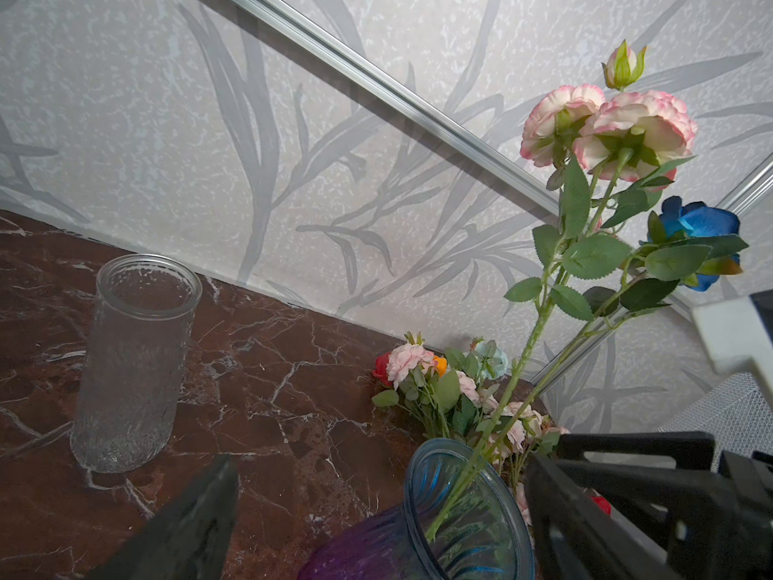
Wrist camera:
Query: If the pink flower at (408, 355) and the vase at (148, 295) traded places, would the pink flower at (408, 355) end up to the right or left of the vase at (148, 295)?
Options: left | right
Result: left
Query: Seen from the camera, does reaching the vase at (148, 295) from its left put the hand between the frilly pink bloom at (576, 99) and the vase at (148, 295)?
Options: no | yes
Result: no
Query: Panning a tight window horizontally from the pink flower at (408, 355) toward the frilly pink bloom at (576, 99): is that a pan to the left or right?
Options: left | right
Result: right
Query: First claim: the frilly pink bloom at (576, 99) is closer to the camera than the pink flower at (408, 355). Second claim: the pink flower at (408, 355) is closer to the camera than the frilly pink bloom at (576, 99). Which should be rejected, the second claim or the first claim?
Options: the first claim | the second claim
Result: the second claim
Query: Suppose someone stood far beyond both objects, looking straight back toward the camera. Which would be farther from them, the pink flower at (408, 355) or the frilly pink bloom at (576, 99)?
Options: the frilly pink bloom | the pink flower
Result: the frilly pink bloom
